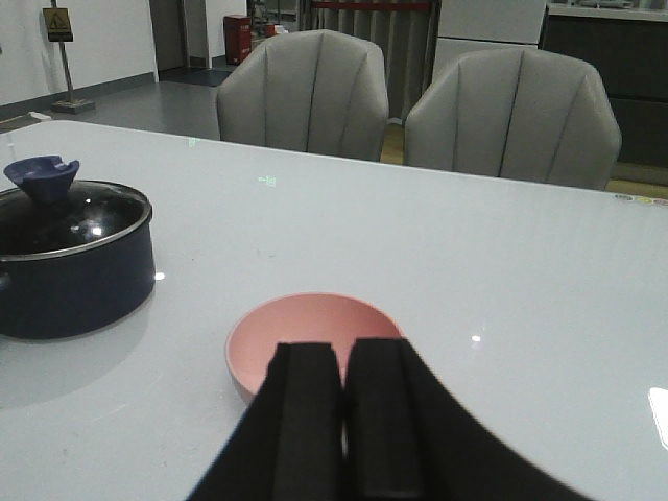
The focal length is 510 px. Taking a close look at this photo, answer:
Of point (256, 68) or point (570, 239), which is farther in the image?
point (256, 68)

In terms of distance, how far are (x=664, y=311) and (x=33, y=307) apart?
614 mm

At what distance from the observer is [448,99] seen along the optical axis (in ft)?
4.10

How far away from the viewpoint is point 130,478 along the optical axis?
34.3 centimetres

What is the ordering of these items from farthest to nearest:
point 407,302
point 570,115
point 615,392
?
point 570,115
point 407,302
point 615,392

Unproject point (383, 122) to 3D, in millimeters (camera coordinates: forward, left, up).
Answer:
(1272, -130, 286)

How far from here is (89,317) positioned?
0.47 m

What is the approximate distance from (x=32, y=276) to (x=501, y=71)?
44.92 inches

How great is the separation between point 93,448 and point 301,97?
119.0 cm

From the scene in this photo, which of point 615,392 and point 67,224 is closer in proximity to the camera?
point 615,392

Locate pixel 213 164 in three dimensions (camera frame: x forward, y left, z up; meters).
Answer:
(0.911, 0.208, 0.131)

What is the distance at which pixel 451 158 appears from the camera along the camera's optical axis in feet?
4.22

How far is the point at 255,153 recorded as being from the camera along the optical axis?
97.5 centimetres

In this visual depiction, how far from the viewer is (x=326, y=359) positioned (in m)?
0.10

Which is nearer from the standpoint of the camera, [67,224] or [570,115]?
[67,224]

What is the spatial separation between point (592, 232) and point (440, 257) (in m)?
0.24

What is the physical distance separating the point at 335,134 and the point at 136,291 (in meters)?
0.98

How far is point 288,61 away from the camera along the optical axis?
1401 millimetres

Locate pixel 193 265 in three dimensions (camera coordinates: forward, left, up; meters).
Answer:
(0.595, 0.159, -0.031)

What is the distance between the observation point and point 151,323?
494 millimetres

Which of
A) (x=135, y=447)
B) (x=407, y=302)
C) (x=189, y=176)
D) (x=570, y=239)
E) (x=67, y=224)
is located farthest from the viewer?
(x=189, y=176)

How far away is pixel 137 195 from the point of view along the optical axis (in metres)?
0.53
